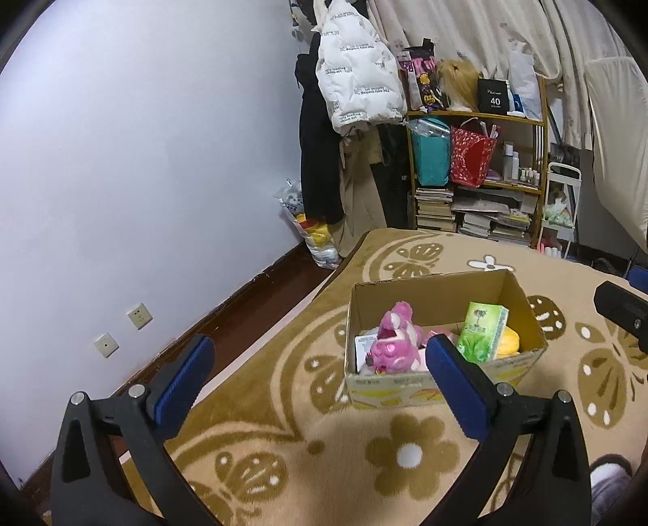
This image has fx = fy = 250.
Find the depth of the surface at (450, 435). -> Close to 0.245 m.
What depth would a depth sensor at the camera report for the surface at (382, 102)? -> Approximately 0.793 m.
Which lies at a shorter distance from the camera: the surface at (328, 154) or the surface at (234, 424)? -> I'd say the surface at (234, 424).
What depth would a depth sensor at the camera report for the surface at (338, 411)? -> Looks like 0.320 m.
